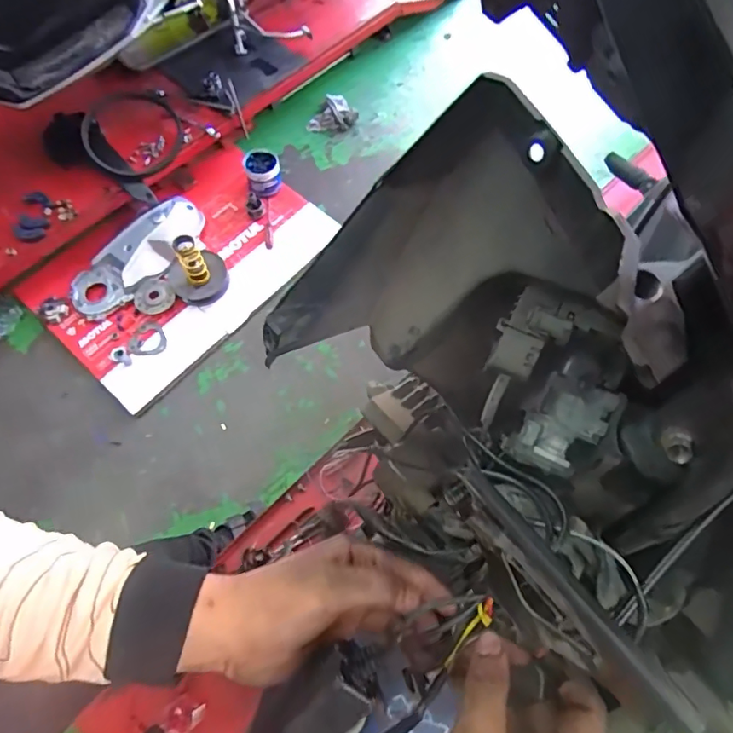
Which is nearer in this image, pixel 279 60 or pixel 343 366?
pixel 343 366

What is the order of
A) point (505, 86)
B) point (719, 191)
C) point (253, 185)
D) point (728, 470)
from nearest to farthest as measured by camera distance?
1. point (719, 191)
2. point (728, 470)
3. point (505, 86)
4. point (253, 185)

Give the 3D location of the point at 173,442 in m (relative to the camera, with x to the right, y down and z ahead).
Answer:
(-0.496, 0.196, 1.311)

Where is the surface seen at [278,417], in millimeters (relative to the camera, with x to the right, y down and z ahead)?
(-233, 134, 1349)

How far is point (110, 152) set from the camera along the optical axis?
4.564 feet

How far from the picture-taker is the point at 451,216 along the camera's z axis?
322 mm

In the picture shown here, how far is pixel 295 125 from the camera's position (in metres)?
1.684

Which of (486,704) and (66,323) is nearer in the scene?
(486,704)

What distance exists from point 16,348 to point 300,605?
4.683ft

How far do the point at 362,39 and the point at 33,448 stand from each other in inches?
66.58

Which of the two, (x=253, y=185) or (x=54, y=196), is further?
(x=253, y=185)

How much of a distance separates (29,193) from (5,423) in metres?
0.604

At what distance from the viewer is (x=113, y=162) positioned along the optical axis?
1392 millimetres

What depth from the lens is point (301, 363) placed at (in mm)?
1395

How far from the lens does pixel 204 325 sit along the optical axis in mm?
1421

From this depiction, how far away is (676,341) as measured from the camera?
0.223 meters

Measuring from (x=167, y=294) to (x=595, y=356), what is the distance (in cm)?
130.8

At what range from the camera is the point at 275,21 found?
1.808 meters

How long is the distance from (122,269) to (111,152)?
31.4 cm

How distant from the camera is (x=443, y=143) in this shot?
0.297m

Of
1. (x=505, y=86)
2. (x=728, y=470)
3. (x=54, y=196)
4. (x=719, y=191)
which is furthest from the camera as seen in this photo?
(x=54, y=196)

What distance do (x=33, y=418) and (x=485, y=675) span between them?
142.9 cm

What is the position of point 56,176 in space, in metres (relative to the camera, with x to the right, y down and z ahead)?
(-0.822, -0.505, 1.352)
